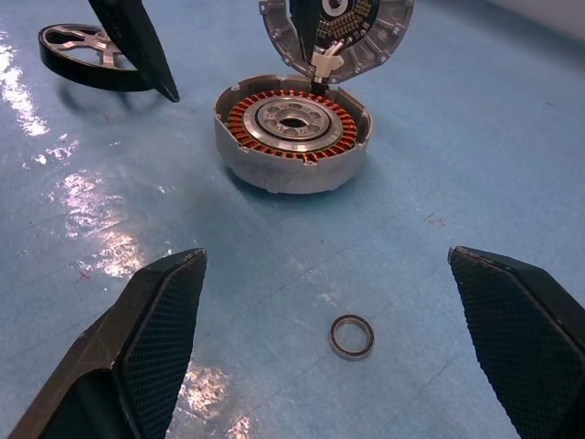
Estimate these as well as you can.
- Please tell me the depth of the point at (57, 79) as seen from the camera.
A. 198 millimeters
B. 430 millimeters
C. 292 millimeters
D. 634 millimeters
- C
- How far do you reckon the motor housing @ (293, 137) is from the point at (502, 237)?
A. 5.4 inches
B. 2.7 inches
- A
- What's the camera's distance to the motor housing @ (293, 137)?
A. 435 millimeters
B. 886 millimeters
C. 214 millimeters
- C
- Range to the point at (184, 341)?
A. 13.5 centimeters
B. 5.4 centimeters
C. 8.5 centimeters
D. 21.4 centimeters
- C
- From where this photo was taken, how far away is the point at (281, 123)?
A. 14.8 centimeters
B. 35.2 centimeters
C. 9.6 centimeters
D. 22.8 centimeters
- D
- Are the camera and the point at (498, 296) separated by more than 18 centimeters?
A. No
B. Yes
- A
